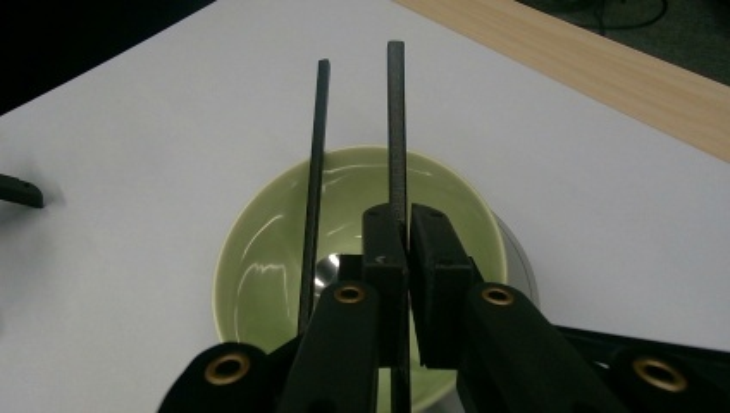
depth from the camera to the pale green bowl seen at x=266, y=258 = 18.8 cm
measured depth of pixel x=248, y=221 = 17.8 cm
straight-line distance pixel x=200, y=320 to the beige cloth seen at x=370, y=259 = no beige cloth visible
